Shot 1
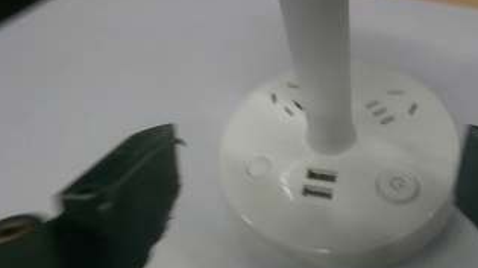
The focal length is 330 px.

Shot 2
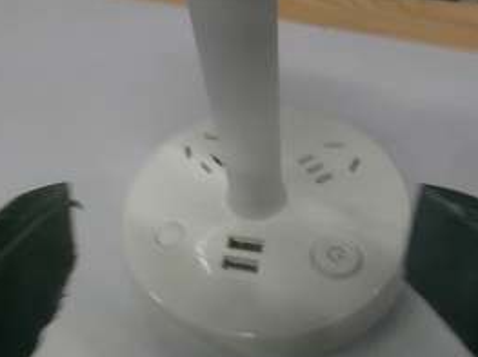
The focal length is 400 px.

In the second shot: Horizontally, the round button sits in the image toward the right.
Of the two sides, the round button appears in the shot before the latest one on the right.
